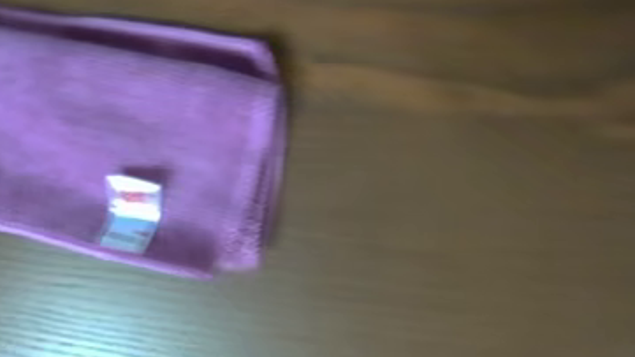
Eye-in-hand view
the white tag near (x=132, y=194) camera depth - 278 mm
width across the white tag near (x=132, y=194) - 24 mm
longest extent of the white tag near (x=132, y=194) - 36 mm
